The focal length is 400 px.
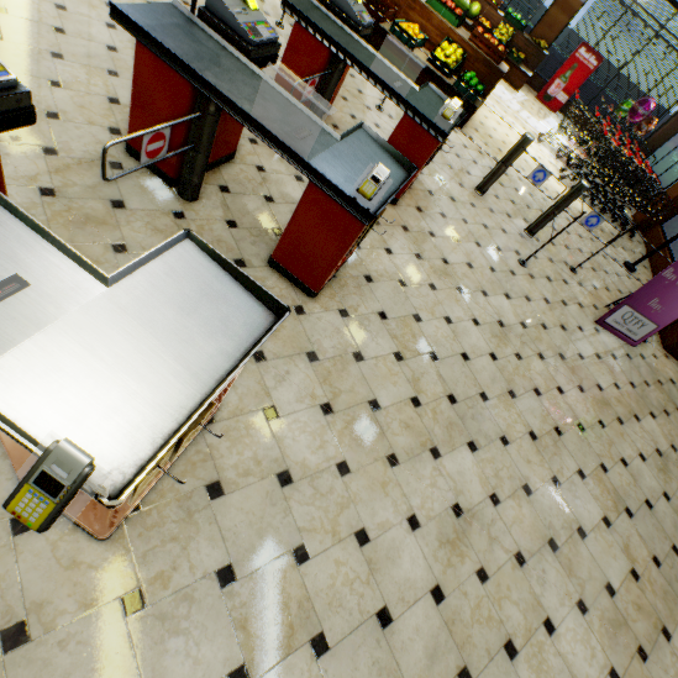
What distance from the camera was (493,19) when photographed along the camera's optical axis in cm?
1242

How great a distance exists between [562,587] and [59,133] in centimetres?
527

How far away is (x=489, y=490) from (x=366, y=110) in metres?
5.64

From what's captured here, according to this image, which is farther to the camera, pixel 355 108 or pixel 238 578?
pixel 355 108

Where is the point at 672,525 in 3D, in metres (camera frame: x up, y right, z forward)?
(-1.96, 3.47, 4.23)

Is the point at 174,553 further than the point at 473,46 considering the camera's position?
No

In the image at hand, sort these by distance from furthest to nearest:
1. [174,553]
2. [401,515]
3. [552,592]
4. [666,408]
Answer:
1. [666,408]
2. [552,592]
3. [401,515]
4. [174,553]

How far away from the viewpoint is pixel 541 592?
2.96 m

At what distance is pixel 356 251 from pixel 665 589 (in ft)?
13.9

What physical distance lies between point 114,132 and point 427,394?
3.52 metres

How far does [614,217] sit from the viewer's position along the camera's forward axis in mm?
9454

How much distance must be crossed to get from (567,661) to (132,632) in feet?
9.42

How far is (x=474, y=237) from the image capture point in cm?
565

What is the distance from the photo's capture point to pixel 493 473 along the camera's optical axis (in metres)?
3.37

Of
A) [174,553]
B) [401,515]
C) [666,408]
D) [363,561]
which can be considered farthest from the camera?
[666,408]

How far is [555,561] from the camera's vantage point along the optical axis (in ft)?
10.4

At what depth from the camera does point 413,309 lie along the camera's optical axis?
4064 millimetres

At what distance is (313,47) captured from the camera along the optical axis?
430cm

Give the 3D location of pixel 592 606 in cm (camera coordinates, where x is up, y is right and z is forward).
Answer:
(-210, 197, 312)

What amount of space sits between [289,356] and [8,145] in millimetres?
2518

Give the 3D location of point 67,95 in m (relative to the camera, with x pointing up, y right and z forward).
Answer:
(2.06, -2.31, 3.31)

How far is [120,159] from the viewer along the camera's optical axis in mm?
3218

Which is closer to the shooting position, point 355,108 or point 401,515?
point 401,515
